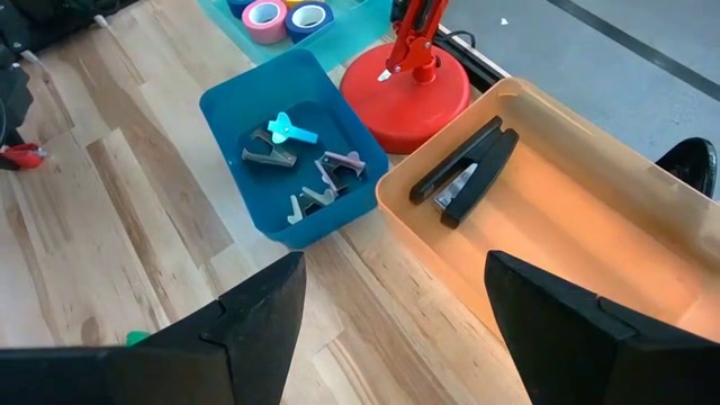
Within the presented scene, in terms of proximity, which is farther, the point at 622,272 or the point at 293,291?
the point at 622,272

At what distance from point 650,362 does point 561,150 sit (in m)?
0.35

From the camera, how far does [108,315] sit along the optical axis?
1.135 feet

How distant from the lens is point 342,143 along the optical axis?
1.324 feet

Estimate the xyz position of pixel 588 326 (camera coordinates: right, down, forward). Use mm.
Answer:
(40, 22, 65)

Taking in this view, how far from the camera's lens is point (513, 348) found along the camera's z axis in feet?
0.30

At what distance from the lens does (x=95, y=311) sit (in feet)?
1.15

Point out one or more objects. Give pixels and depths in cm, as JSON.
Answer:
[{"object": "black stapler", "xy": [467, 174], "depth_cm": 34.6}, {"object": "orange tray", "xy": [585, 225], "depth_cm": 34.1}]

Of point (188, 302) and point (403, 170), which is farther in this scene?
point (188, 302)

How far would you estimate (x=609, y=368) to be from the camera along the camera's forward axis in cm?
6.1

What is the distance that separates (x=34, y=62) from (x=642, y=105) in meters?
1.74

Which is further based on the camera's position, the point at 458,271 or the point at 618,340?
the point at 458,271

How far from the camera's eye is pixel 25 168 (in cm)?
43.2

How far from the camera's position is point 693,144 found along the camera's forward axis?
0.33 m

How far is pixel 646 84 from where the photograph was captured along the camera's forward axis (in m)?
1.39

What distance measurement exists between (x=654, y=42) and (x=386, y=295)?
1.79 metres

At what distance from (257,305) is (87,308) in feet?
1.26

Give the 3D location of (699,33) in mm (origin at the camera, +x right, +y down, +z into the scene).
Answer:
(1351, -694, 1473)
